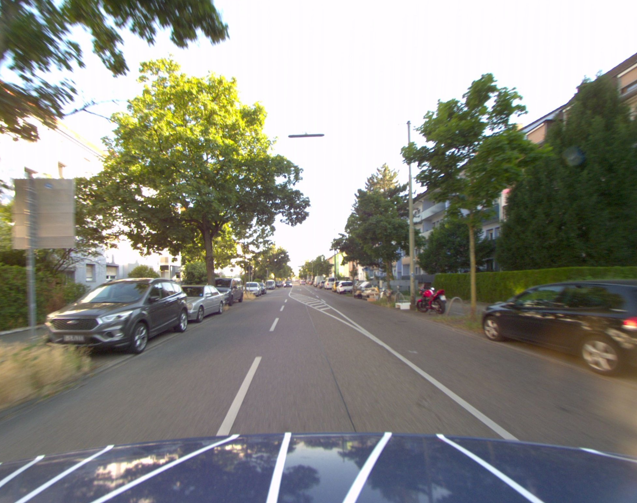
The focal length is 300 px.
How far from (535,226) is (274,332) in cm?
1285

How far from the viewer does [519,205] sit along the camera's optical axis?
16639 mm

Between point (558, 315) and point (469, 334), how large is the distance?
327 centimetres

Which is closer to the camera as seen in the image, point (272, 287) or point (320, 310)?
point (320, 310)

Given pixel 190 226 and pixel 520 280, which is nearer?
pixel 520 280

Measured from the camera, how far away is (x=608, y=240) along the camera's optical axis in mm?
13316

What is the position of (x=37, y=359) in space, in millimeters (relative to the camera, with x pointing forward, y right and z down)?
(3954, -4335, 1645)

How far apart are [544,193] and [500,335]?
397 inches

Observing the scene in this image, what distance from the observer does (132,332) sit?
18.9 feet

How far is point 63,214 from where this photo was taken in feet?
15.3

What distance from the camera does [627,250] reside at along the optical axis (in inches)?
559

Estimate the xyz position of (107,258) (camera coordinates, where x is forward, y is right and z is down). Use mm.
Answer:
(23532, -18101, 596)

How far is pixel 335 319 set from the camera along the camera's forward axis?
1174 centimetres

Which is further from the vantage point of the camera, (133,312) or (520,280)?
(520,280)

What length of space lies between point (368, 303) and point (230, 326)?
39.1ft

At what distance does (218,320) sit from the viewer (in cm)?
1218

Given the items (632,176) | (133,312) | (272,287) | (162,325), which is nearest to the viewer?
(133,312)

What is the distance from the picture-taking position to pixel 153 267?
1205 inches

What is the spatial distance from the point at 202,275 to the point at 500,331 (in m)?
33.6

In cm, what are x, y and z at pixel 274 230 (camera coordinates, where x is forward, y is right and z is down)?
(2105, -326, -141)

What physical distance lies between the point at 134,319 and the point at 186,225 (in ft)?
39.0

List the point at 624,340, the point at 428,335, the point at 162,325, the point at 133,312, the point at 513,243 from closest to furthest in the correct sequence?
the point at 624,340, the point at 133,312, the point at 162,325, the point at 428,335, the point at 513,243

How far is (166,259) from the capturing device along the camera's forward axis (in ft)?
105
